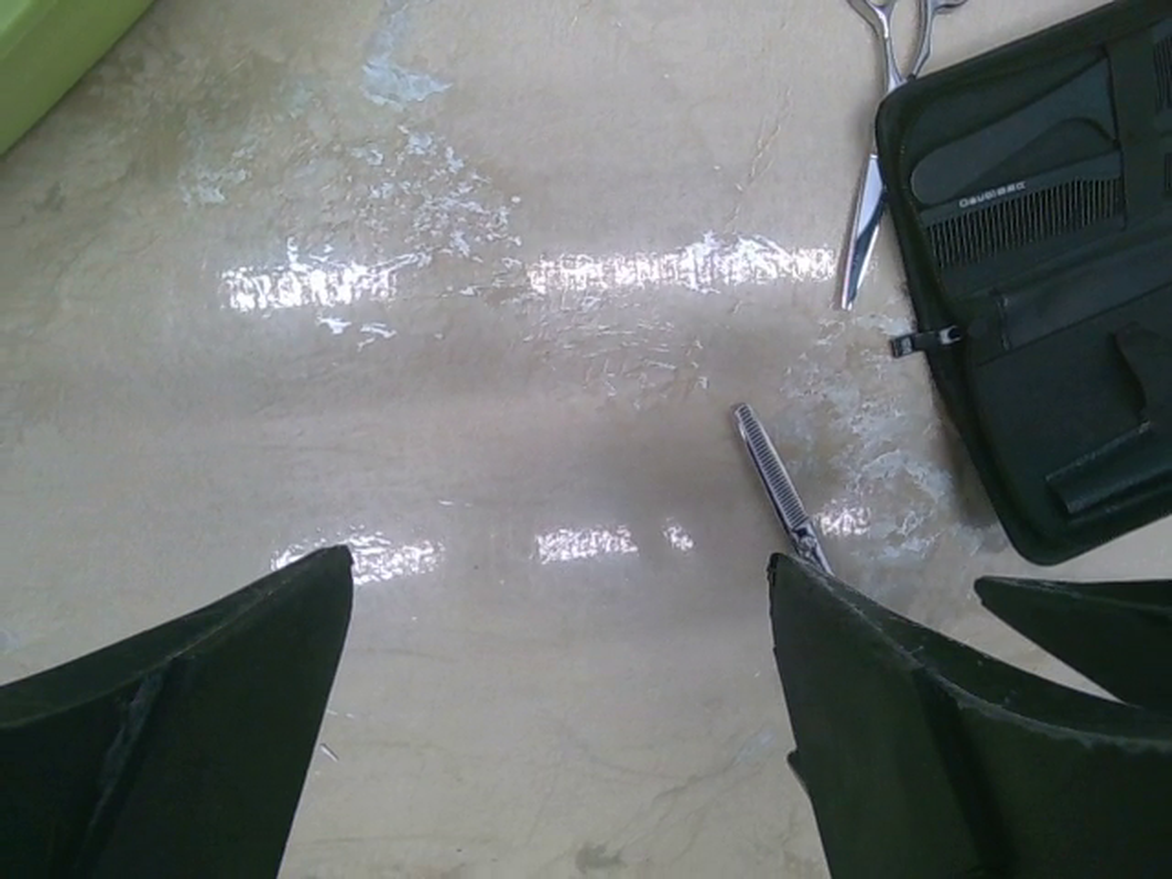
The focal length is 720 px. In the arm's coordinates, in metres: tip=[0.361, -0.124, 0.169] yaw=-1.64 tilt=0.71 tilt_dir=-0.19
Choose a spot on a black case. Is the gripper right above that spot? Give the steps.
Black case: at (1028, 156)
Spot straight below the gripper: (535, 454)
Offset right in the picture ≈ 0.203 m
Offset up in the picture ≈ 0.124 m
Picture right, in the arm's axes = (cos(yaw), sin(yaw)) = (cos(-1.64), sin(-1.64)) = (-0.069, -0.998)
Picture up, in the arm's axes = (-sin(yaw), cos(yaw)) = (0.998, -0.069)
Move = offset right × picture right + offset up × picture up = 0.203 × (-0.069, -0.998) + 0.124 × (0.998, -0.069) = (0.110, -0.211) m
New position = tip + move = (0.361, -0.124) + (0.110, -0.211) = (0.471, -0.335) m
Distance to move = √(0.110² + (-0.211)²) = 0.238 m
Lined up (within 0.02 m)? 0.238 ≥ 0.02, so no
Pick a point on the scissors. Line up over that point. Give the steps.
Scissors: at (865, 229)
Spot straight below the gripper: (535, 454)
Offset right in the picture ≈ 0.140 m
Offset up in the picture ≈ 0.095 m
Picture right, in the arm's axes = (cos(yaw), sin(yaw)) = (cos(-1.64), sin(-1.64)) = (-0.069, -0.998)
Picture up, in the arm's axes = (-sin(yaw), cos(yaw)) = (0.998, -0.069)
Move = offset right × picture right + offset up × picture up = 0.140 × (-0.069, -0.998) + 0.095 × (0.998, -0.069) = (0.085, -0.146) m
New position = tip + move = (0.361, -0.124) + (0.085, -0.146) = (0.446, -0.270) m
Distance to move = √(0.085² + (-0.146)²) = 0.169 m
Lined up before moving (within 0.02 m)? 0.169 ≥ 0.02, so no
